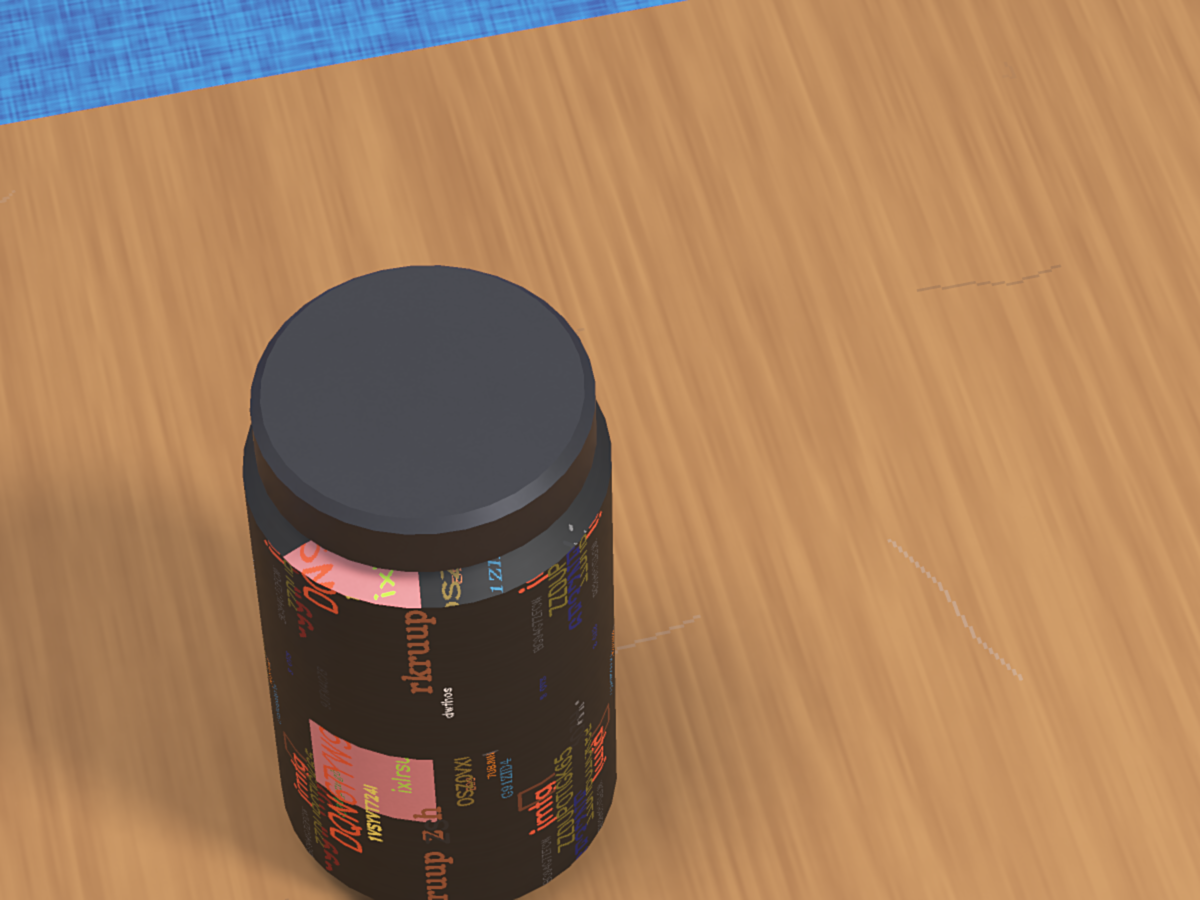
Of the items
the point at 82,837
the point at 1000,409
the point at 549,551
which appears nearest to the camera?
the point at 549,551

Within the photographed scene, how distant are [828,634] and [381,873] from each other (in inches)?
4.47

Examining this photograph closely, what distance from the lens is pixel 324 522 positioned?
760 mm

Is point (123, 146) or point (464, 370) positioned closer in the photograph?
point (464, 370)

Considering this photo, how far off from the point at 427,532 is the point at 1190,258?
26.3cm

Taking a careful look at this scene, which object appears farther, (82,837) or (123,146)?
(123,146)

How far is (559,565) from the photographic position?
774mm

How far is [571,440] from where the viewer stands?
764 mm

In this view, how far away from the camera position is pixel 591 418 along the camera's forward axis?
2.524 ft

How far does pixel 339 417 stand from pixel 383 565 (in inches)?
1.10

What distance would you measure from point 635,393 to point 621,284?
0.102ft

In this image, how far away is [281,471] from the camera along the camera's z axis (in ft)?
2.50

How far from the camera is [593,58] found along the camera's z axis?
0.99m

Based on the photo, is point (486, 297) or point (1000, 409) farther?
point (1000, 409)

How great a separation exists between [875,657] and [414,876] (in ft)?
0.37

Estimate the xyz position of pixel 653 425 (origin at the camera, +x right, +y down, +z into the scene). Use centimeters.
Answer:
(1.1, -0.5, 92.8)

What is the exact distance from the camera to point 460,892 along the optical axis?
840 mm

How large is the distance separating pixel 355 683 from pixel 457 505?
51mm

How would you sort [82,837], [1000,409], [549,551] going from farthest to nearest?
[1000,409] > [82,837] > [549,551]

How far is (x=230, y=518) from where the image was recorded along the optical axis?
0.91m

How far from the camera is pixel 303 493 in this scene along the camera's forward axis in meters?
0.76

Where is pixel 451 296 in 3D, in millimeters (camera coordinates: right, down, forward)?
(-27, -28, 785)

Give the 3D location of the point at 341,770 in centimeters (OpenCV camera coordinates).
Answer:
(-4.9, 6.0, 81.6)
